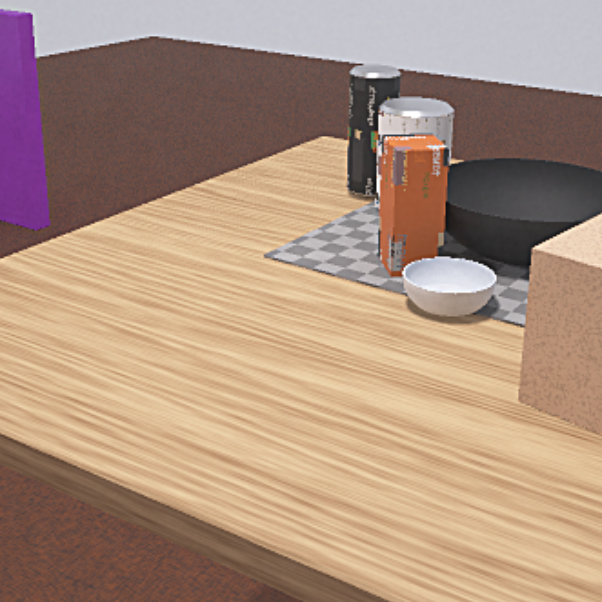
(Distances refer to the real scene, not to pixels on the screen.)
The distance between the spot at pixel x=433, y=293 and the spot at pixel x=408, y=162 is 118 mm.
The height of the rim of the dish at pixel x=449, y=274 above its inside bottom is 21 mm.
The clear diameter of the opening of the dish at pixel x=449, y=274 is 72 mm.
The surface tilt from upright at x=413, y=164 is 0 degrees.
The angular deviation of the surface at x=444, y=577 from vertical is 90 degrees.
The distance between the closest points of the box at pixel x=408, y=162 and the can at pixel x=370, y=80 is 162 mm.
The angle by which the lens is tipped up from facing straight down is 66 degrees.
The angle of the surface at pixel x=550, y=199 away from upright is 41 degrees.
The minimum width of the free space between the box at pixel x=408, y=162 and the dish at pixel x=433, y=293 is 20 mm.
